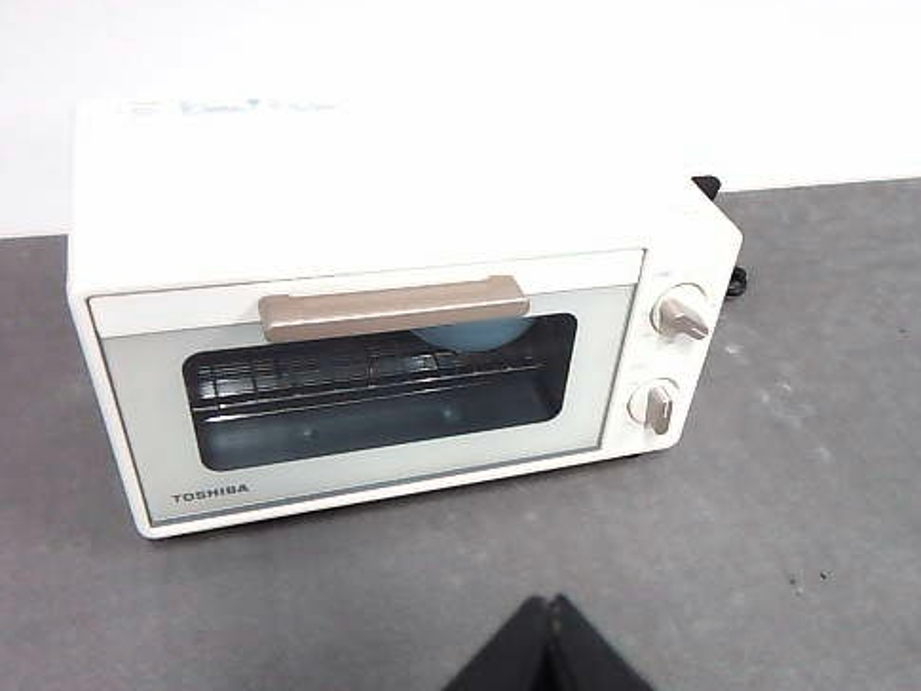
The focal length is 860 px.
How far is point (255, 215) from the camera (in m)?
0.450
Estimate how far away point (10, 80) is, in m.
0.656
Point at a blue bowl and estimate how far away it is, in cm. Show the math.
Pixel: (479, 335)
Edges: (427, 343), (527, 329)
Apparent size = √((527 − 427)² + (343 − 329)²) = 101 px
Physical size ≈ 5.9 cm
Distance = focal length × physical size ÷ apparent size = 860 × 5.9 ÷ 101 = 50.2 cm
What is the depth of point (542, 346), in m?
0.523
